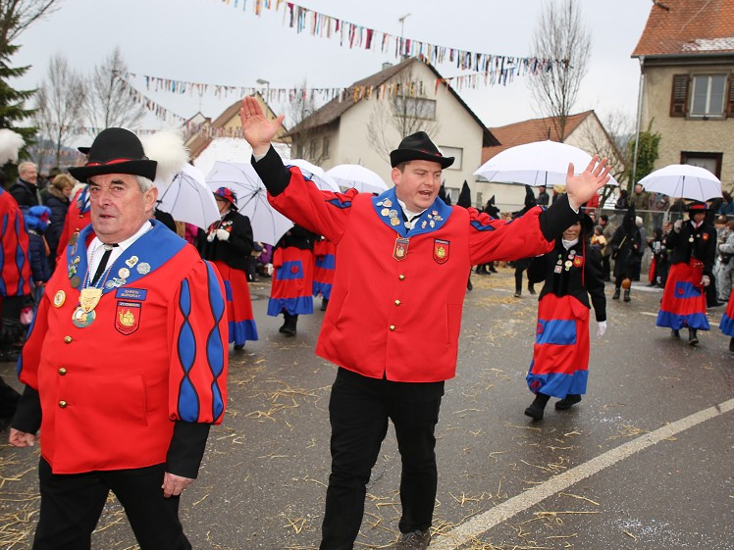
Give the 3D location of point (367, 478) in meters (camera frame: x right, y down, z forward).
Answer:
(0.00, 1.03, 3.41)

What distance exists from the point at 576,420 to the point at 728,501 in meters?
1.87

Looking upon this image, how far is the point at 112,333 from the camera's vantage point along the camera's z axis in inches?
100

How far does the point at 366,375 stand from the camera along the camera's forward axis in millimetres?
3343

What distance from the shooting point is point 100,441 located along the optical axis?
2.53 m

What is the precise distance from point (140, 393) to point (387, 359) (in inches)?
47.5

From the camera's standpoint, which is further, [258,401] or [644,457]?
[258,401]

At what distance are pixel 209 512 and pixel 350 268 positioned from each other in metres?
1.84

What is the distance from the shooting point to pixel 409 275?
3409 mm

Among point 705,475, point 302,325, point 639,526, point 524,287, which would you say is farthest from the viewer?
point 524,287

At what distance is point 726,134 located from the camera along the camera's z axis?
2734 centimetres

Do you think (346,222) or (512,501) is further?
(512,501)

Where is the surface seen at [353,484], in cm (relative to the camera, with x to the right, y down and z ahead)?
(-6, 104, 334)

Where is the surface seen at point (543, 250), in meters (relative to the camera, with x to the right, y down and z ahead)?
(0.91, -0.13, 3.50)

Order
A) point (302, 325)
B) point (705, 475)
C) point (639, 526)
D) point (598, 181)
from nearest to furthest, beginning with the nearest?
point (598, 181) < point (639, 526) < point (705, 475) < point (302, 325)

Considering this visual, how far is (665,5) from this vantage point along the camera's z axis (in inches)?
1173

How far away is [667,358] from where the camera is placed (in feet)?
29.4

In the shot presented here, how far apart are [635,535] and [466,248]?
2.05m

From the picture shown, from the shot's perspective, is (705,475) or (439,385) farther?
(705,475)

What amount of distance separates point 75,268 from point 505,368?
6.17 metres

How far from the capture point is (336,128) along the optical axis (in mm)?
38459

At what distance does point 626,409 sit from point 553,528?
2946 mm

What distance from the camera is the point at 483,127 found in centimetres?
4031
